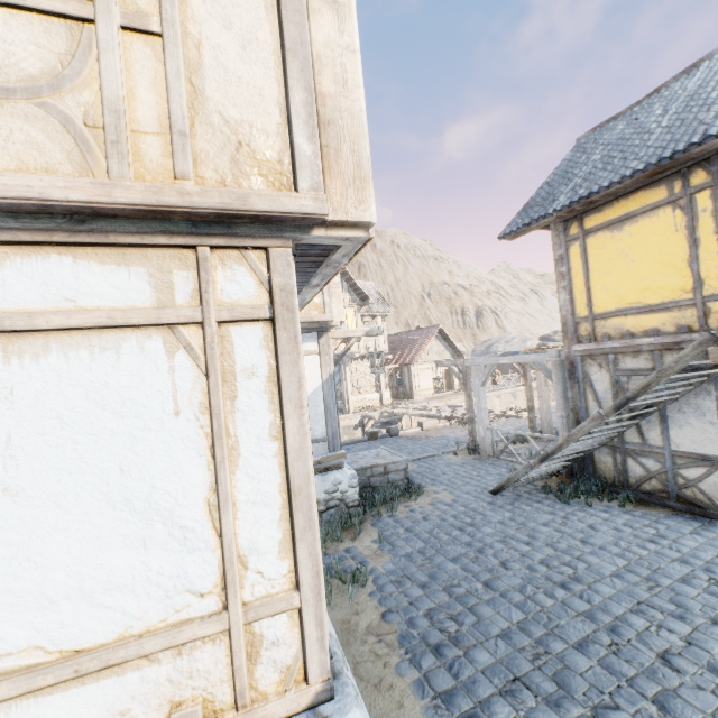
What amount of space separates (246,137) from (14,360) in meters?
1.75

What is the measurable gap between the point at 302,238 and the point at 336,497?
6.01m

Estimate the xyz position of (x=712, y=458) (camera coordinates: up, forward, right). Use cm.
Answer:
(-162, 584, 576)

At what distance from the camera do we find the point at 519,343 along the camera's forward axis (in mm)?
48531

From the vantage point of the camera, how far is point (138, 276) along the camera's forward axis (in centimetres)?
207

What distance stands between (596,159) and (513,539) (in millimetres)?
8145

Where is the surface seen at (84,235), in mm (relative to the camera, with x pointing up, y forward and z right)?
(672, 1947, -1488)

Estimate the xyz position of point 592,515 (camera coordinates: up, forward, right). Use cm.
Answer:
(-282, 647, 421)

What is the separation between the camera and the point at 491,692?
327cm

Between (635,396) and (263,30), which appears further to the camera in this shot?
(635,396)

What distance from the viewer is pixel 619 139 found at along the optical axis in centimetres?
779

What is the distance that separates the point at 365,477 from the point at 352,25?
7.74m

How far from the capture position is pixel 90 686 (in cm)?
189

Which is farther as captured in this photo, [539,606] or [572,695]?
[539,606]

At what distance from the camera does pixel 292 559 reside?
2264mm

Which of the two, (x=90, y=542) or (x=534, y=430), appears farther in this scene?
(x=534, y=430)

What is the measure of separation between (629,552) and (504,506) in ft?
7.35

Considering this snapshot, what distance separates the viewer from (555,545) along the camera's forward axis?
559 centimetres

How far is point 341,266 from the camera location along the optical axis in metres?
3.08

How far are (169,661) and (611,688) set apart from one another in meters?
3.73

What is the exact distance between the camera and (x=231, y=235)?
2188 millimetres

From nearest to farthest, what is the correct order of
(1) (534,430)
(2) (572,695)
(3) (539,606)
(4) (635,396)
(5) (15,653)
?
(5) (15,653) < (2) (572,695) < (3) (539,606) < (4) (635,396) < (1) (534,430)

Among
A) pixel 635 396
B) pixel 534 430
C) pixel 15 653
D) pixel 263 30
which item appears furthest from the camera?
pixel 534 430
